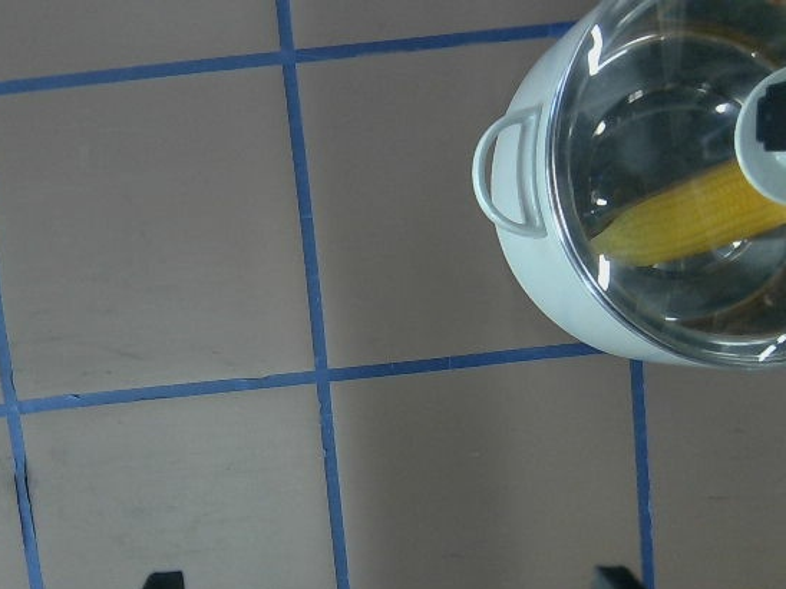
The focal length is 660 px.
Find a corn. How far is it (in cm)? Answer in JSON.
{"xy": [715, 208], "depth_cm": 40.8}
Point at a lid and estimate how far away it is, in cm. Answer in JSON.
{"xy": [669, 207], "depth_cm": 41.3}
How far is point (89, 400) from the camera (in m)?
0.508
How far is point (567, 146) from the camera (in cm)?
36.8
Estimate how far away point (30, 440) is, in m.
0.511
